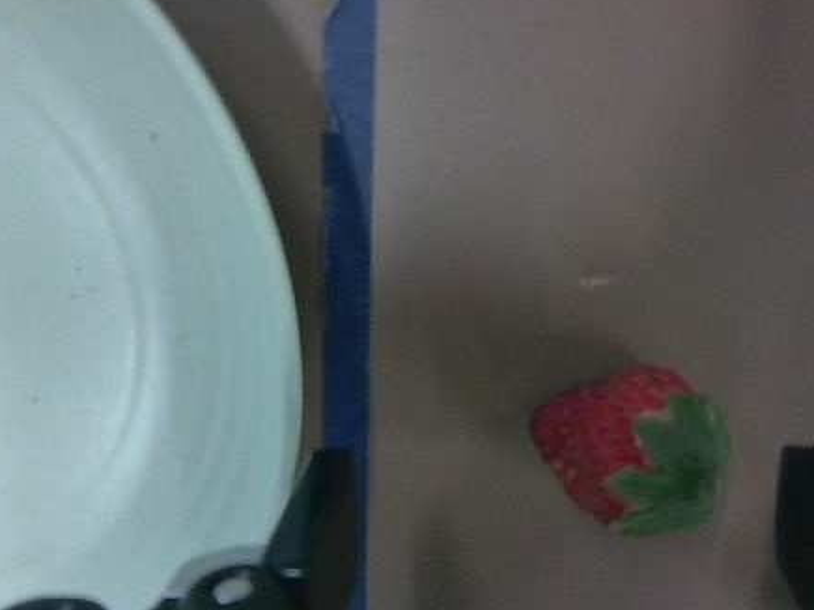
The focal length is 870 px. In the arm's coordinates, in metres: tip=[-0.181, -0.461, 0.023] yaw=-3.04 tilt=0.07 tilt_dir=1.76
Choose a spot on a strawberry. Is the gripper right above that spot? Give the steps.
Strawberry: at (635, 444)
Going straight down, the gripper lands at: (565, 480)
Offset right in the image ≈ 0.012 m
Offset up in the image ≈ 0.010 m
Image right, in the arm's axes = (cos(yaw), sin(yaw)) = (cos(-3.04), sin(-3.04)) = (-0.995, -0.101)
Image up, in the arm's axes = (-sin(yaw), cos(yaw)) = (0.101, -0.995)
Move = offset right × image right + offset up × image up = 0.012 × (-0.995, -0.101) + 0.010 × (0.101, -0.995) = (-0.011, -0.011) m
Goal = tip + move = (-0.181, -0.461) + (-0.011, -0.011) = (-0.192, -0.472) m
Distance to move = √((-0.011)² + (-0.011)²) = 0.016 m
Lined up (within 0.02 m)? 0.016 < 0.02, so yes
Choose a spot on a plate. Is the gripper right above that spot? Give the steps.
Plate: at (98, 374)
Going straight down, the gripper lands at: (565, 480)
Offset right in the image ≈ -0.093 m
Offset up in the image ≈ 0.017 m
Image right, in the arm's axes = (cos(yaw), sin(yaw)) = (cos(-3.04), sin(-3.04)) = (-0.995, -0.101)
Image up, in the arm's axes = (-sin(yaw), cos(yaw)) = (0.101, -0.995)
Move = offset right × image right + offset up × image up = -0.093 × (-0.995, -0.101) + 0.017 × (0.101, -0.995) = (0.094, -0.008) m
Goal = tip + move = (-0.181, -0.461) + (0.094, -0.008) = (-0.087, -0.469) m
Distance to move = √(0.094² + (-0.008)²) = 0.094 m
Lined up (within 0.02 m)? 0.094 ≥ 0.02, so no
